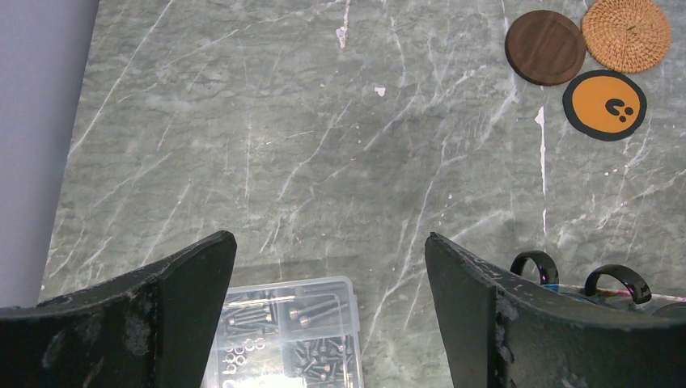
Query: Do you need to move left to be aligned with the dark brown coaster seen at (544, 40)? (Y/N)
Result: N
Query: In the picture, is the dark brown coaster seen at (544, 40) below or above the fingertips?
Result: above
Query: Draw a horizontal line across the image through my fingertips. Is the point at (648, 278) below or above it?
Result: below
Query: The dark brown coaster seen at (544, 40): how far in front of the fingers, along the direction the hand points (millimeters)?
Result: 303 mm
